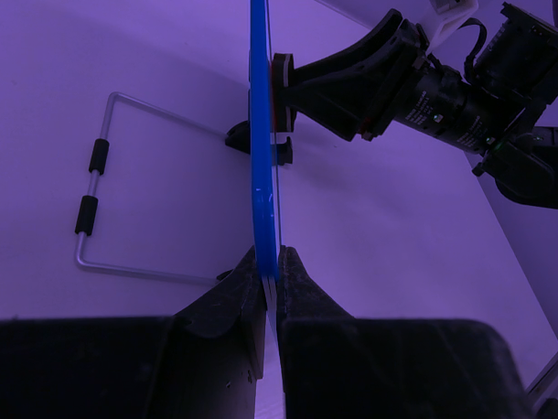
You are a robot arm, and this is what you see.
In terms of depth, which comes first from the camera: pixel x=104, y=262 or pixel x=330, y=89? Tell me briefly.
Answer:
Pixel x=104, y=262 is closer.
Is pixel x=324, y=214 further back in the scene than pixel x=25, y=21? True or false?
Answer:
true
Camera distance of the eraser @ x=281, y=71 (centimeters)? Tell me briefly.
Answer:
31.6 centimeters.
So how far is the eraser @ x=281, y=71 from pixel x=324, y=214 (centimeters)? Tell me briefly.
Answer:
approx 15.8 centimeters
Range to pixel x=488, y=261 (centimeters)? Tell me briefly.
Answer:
60.5 centimeters.
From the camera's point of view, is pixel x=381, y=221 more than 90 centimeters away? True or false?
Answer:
false
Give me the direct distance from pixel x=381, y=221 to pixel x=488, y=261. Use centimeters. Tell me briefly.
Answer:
Best guess: 28.1 centimeters.
